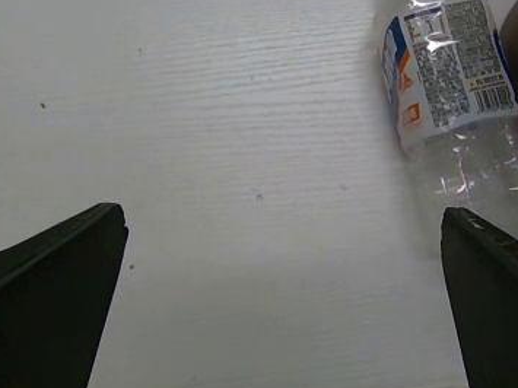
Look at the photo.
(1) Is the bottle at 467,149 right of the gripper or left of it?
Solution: right
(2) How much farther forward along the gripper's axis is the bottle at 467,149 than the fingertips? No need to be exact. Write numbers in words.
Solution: five inches
